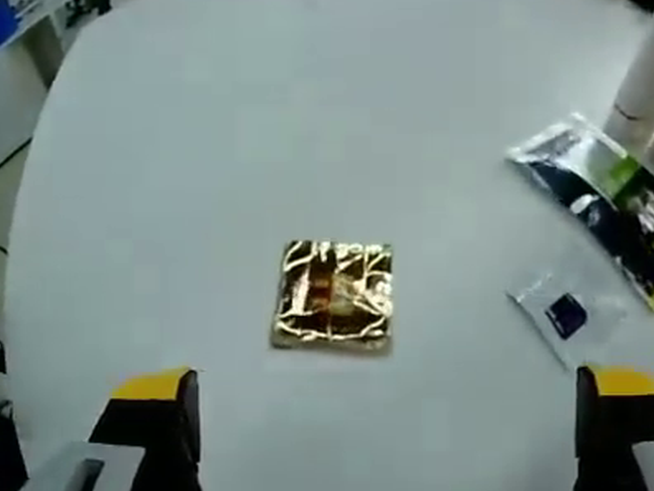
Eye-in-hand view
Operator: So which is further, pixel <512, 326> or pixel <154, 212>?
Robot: My answer is pixel <154, 212>.
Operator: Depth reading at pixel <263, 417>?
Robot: I'd estimate 161 millimetres.
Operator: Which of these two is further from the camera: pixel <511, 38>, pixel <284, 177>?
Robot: It would be pixel <511, 38>.
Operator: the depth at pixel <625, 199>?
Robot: It's 191 millimetres away.
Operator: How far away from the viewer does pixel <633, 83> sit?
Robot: The camera is 177 millimetres from pixel <633, 83>.
